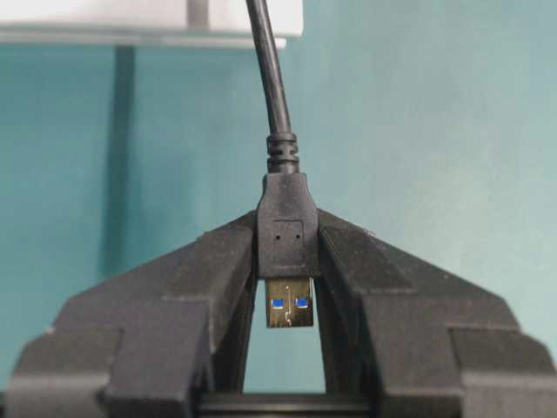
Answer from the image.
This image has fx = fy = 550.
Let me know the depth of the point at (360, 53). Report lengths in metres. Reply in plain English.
Looking through the camera, the point at (360, 53) is about 0.217 m away.

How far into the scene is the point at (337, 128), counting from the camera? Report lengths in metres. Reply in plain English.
In this image, the depth of the point at (337, 128) is roughly 0.215 m.

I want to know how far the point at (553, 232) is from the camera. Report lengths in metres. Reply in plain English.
The point at (553, 232) has a depth from the camera of 0.243 m.

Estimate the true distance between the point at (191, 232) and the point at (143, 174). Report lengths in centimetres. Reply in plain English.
Measured point to point, the point at (191, 232) and the point at (143, 174) are 2.7 cm apart.

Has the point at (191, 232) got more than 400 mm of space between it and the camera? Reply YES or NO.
NO

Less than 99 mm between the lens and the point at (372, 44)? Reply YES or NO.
NO

